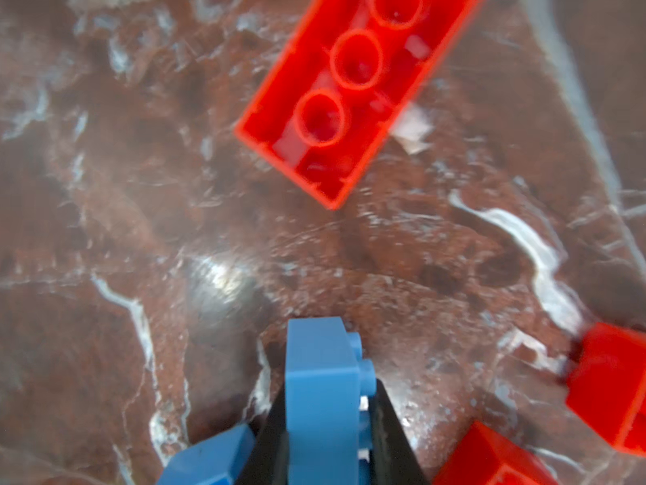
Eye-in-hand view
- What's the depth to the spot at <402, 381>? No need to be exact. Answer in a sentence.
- The z-distance from the camera to the spot at <402, 381> is 10 cm.
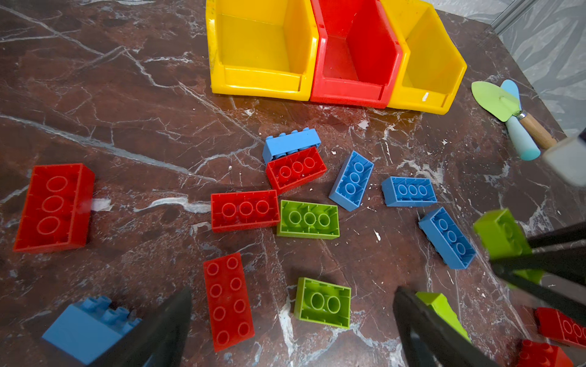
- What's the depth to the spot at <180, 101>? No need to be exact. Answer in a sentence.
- The z-distance from the camera to the spot at <180, 101> is 25 cm.
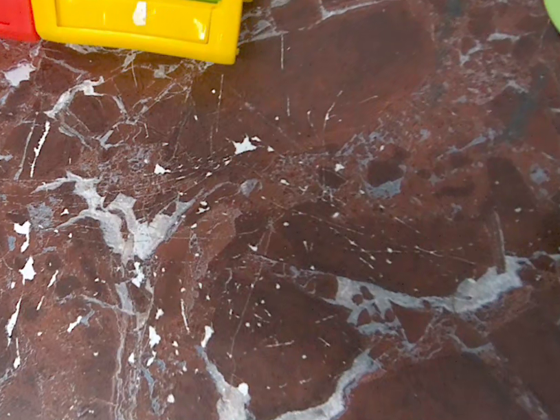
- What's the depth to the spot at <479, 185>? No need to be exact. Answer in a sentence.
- The z-distance from the camera to the spot at <479, 185> is 27 cm.
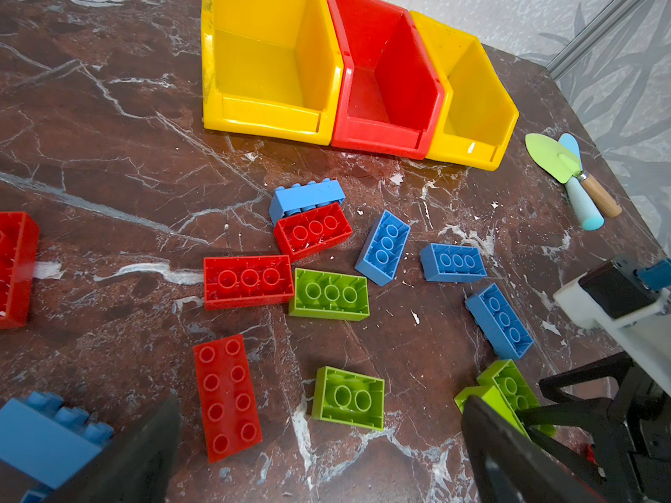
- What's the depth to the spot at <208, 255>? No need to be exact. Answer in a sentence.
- The z-distance from the camera to the spot at <208, 255> is 23 cm.
